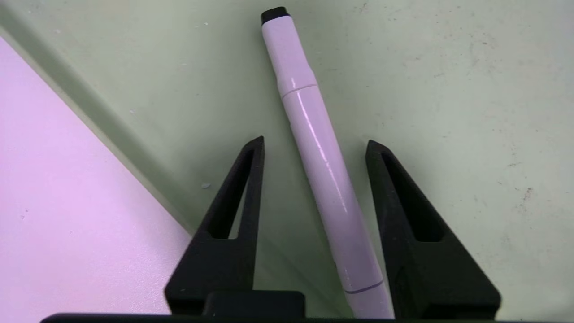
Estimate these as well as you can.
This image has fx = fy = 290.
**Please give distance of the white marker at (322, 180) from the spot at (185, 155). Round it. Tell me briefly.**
0.06 m

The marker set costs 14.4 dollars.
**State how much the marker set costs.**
14.4 dollars

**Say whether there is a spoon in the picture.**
No, there is no spoon in view.

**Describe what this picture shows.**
A pale marker-like object with a black tip lies on a scuffed grey-green surface between two black gripper fingers, with a pinkish-purple area at the left.

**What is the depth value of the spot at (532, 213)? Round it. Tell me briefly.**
0.12 m from the camera.

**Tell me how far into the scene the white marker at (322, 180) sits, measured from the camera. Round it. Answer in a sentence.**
It's about 0.11 m away.

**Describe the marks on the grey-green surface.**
Small dark scuffs and specks

